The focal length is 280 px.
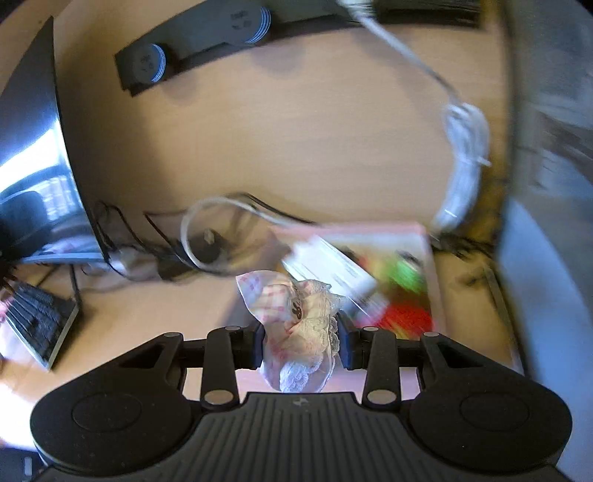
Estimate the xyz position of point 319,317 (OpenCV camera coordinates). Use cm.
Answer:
(0.9, 3.0, 12.8)

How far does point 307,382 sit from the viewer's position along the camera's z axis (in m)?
0.118

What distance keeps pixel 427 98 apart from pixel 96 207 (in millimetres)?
644

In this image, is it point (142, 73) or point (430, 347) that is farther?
point (142, 73)

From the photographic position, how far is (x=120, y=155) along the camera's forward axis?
15.53 inches

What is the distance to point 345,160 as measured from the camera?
1.068ft

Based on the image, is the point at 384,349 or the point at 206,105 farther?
the point at 206,105

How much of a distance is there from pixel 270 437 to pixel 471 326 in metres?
0.281

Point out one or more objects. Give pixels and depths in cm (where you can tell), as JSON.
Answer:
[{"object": "black power strip", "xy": [208, 48], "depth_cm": 25.8}, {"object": "white charger", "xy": [330, 267], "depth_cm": 26.1}, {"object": "box", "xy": [423, 237], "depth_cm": 27.8}, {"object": "white coiled cable", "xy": [463, 156]}, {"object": "keyboard", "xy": [37, 326]}, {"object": "pink checked lace cloth pouch", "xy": [297, 326]}]

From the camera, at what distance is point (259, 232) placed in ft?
1.391

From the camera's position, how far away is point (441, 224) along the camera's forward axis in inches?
12.44

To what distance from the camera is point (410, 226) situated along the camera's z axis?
0.967 feet

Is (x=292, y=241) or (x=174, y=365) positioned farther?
(x=292, y=241)

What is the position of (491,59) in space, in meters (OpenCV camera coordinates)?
(0.210, -0.214, 0.192)

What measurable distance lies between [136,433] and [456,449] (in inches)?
2.45

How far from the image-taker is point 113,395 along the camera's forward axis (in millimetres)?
48

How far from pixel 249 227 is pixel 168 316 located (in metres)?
0.183

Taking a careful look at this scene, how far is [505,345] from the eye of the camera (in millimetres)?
216
